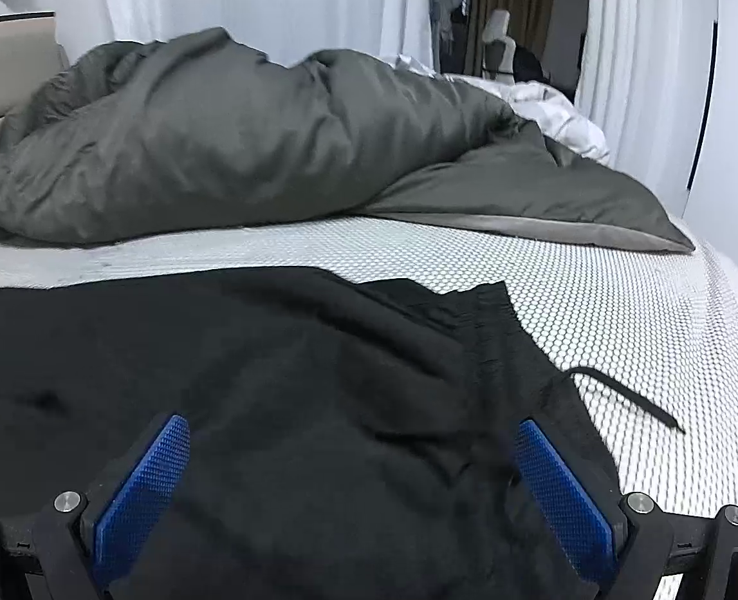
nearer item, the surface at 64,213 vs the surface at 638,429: the surface at 638,429
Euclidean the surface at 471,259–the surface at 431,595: 42.2 centimetres
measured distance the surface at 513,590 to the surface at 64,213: 81.0 centimetres
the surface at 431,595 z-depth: 16.6 centimetres
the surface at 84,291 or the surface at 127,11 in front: the surface at 84,291
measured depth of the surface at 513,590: 16.1 centimetres
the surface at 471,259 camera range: 51.8 centimetres
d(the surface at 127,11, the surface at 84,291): 179.9 centimetres
